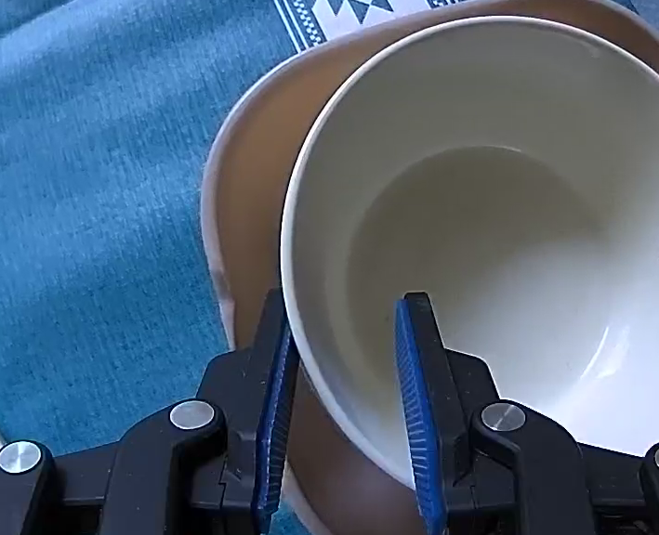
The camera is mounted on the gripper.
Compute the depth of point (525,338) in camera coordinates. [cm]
14.7 centimetres or so.

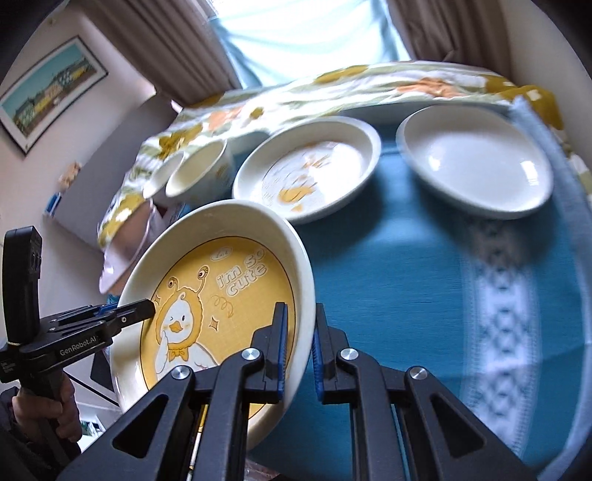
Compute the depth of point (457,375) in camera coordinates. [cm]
11.1 centimetres or so.

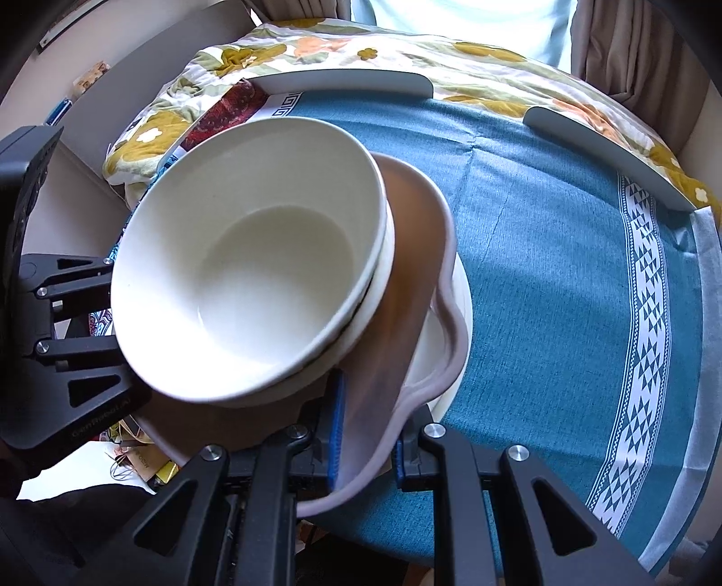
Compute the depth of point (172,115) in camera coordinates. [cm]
54.1 centimetres or so.

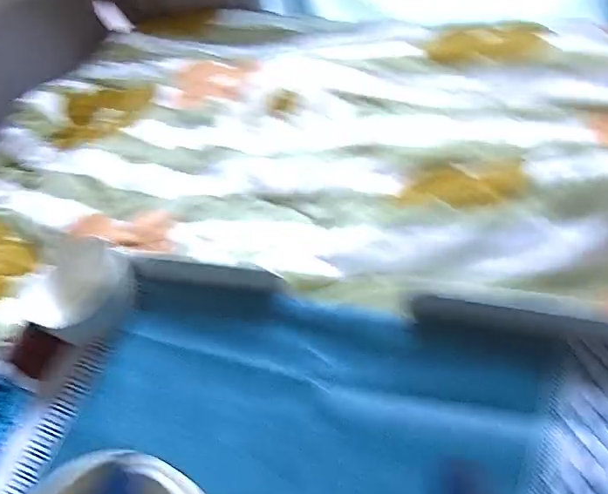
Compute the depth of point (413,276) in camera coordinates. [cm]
65.6 centimetres or so.

